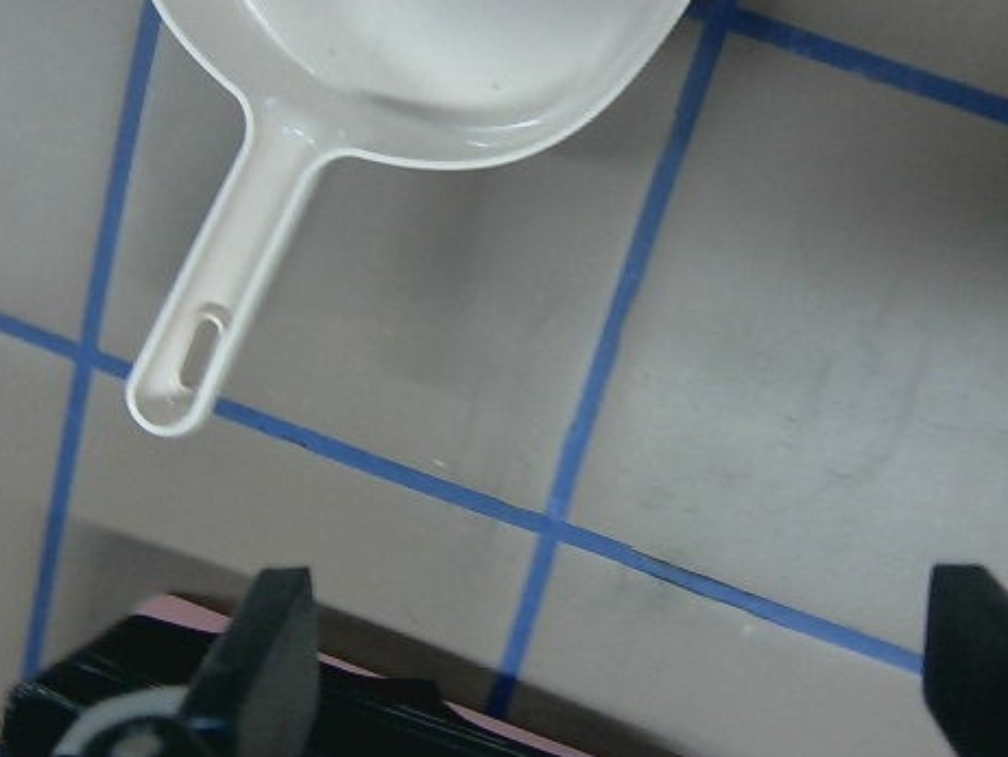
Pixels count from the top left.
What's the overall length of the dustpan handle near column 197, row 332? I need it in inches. 4.9 inches
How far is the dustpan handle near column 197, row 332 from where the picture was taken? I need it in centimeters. 39.9 centimeters
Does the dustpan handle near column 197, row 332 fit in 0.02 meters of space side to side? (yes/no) no
